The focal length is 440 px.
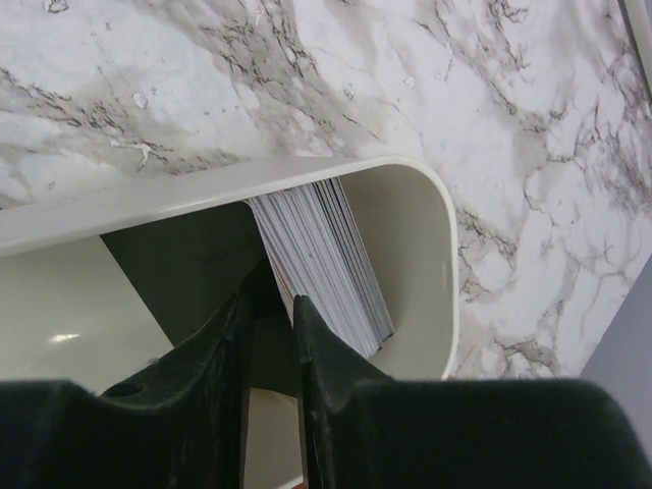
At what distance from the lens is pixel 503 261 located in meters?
0.319

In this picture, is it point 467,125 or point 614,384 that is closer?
point 467,125

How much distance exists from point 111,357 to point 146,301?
2.7cm

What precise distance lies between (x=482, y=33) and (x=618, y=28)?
0.148 metres

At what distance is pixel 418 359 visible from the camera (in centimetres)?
18.3

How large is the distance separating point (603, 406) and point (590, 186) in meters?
0.380

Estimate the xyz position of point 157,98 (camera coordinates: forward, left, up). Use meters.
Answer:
(0.172, 0.068, 0.059)

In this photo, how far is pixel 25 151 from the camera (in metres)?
0.150

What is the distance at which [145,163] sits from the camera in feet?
0.570

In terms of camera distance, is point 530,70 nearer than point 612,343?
Yes

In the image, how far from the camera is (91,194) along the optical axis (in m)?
0.163

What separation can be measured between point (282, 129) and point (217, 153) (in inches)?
1.33

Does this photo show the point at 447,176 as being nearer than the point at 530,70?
Yes

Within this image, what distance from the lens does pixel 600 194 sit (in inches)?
14.63

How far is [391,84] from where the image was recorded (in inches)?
9.27

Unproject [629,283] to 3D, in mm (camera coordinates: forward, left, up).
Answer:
(429, -278, -36)

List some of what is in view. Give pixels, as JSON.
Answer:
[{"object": "long white plastic tray", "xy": [158, 205]}]

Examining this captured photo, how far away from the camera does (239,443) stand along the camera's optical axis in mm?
101
